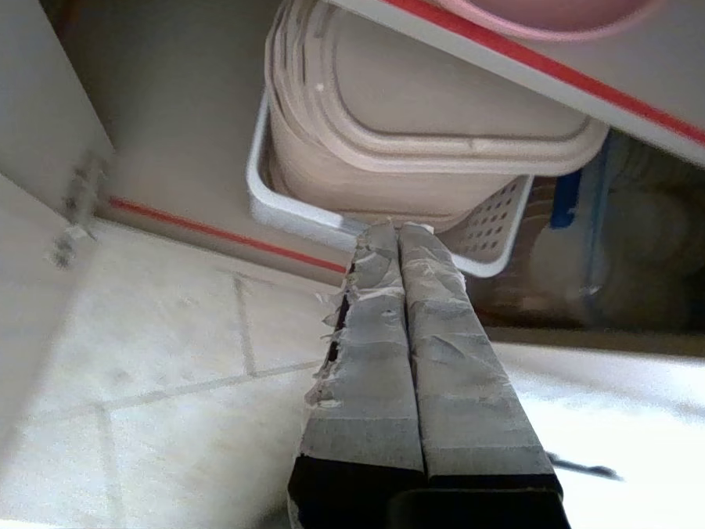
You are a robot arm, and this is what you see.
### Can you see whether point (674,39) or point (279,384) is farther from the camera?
Point (279,384)

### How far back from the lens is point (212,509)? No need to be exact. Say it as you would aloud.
Six hundred forty-one millimetres

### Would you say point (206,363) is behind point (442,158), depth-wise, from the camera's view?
Yep

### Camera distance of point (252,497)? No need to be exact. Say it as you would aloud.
Six hundred fifty-five millimetres

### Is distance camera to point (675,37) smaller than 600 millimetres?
Yep

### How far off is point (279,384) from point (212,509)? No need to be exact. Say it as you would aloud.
One hundred seventy-six millimetres

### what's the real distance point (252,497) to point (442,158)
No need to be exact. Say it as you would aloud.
Five hundred twenty-five millimetres

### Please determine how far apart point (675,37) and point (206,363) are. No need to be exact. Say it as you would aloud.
Five hundred eighty-one millimetres

